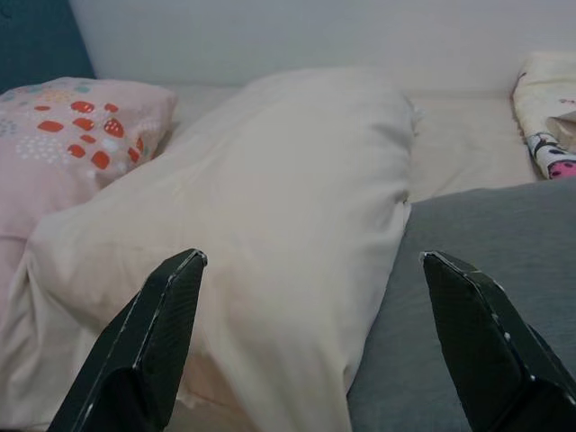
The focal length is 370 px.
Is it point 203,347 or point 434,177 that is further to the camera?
point 434,177

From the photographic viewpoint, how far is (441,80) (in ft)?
2.943

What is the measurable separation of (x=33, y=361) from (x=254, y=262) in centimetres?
26.5

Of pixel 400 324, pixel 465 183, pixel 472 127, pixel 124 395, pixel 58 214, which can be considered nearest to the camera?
pixel 124 395

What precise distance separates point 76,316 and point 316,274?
251 millimetres

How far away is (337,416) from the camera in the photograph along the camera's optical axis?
0.683ft

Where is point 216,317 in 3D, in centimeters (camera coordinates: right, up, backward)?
(-4.7, -6.7, -24.3)

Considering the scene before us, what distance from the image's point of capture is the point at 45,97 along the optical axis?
0.589 metres

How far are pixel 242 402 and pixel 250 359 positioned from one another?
0.092 feet

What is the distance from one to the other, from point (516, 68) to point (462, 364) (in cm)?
97.6

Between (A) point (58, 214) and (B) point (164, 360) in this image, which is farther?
(A) point (58, 214)

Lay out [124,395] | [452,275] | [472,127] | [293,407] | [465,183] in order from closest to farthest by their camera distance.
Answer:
1. [124,395]
2. [452,275]
3. [293,407]
4. [465,183]
5. [472,127]

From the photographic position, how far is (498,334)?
74 mm

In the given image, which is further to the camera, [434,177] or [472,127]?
[472,127]

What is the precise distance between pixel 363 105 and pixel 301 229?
0.865 feet

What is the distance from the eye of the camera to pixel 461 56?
861 mm

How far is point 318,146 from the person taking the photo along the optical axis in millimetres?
376

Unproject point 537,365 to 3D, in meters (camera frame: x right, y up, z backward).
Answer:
(0.045, -0.027, -0.066)

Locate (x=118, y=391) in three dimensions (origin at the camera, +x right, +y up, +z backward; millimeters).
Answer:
(-30, -32, -66)

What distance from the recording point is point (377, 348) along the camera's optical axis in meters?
0.259

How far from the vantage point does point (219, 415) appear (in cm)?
31.9

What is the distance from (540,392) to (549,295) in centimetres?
23.9

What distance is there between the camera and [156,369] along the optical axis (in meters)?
0.073
